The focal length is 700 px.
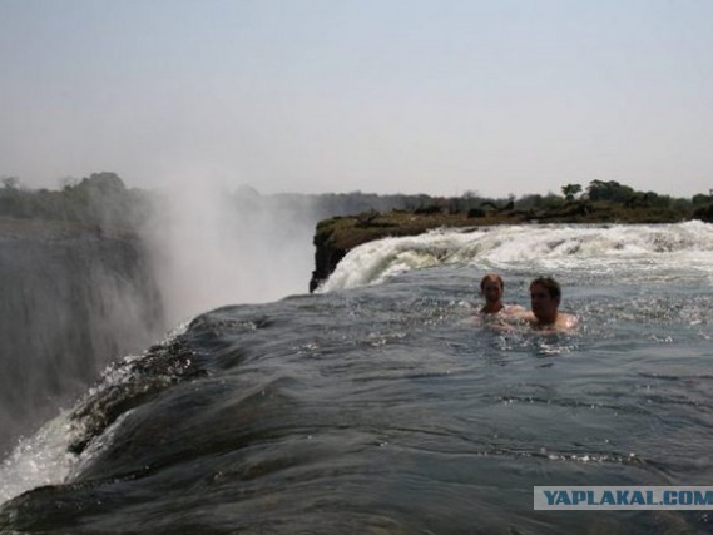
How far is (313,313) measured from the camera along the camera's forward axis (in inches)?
432

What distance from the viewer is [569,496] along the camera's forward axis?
3642 mm

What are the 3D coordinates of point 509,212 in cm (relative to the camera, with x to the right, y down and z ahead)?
(734, -265, 3390)

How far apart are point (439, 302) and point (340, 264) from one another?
1078 centimetres

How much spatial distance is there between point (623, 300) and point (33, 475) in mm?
8584

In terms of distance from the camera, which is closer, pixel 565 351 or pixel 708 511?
pixel 708 511

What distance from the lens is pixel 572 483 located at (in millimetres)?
3795

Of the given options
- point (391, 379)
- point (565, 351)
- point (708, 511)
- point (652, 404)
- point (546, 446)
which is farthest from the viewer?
point (565, 351)

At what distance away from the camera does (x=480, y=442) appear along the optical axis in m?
4.50

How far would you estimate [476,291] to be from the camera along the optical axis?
506 inches

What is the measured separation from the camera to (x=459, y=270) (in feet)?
54.0

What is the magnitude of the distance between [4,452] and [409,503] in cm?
1956

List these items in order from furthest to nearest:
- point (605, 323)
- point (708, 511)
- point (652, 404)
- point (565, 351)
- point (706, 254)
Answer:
point (706, 254) → point (605, 323) → point (565, 351) → point (652, 404) → point (708, 511)

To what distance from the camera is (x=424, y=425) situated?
4875mm

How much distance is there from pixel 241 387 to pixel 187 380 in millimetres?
1132

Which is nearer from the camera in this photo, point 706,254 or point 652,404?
point 652,404

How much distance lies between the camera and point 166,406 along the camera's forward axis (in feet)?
19.5

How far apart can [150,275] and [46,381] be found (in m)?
33.3

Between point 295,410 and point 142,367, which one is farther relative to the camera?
point 142,367

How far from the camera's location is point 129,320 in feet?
153

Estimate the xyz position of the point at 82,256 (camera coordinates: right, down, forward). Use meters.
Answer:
(-23.51, -0.96, 59.93)

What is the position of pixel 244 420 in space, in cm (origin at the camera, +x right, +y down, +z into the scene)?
(-82, 113, 519)

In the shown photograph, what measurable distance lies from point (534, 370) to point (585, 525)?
3398 mm
